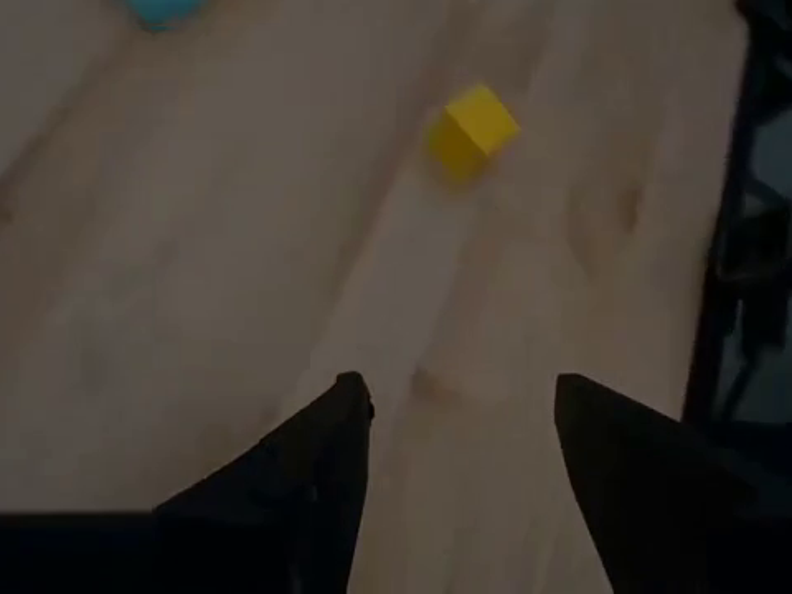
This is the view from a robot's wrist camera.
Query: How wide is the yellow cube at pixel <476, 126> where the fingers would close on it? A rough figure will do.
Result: approximately 0.04 meters
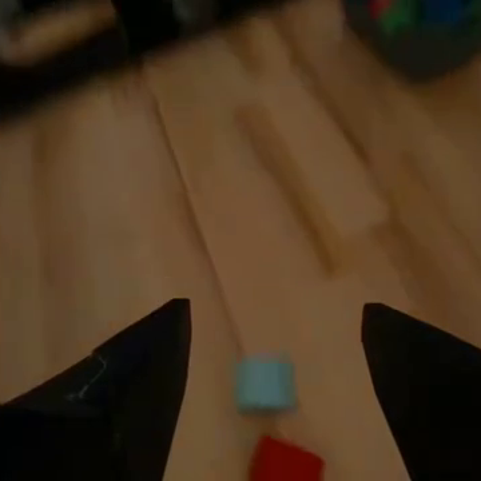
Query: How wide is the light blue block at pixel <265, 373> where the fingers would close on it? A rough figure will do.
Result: approximately 0.03 meters
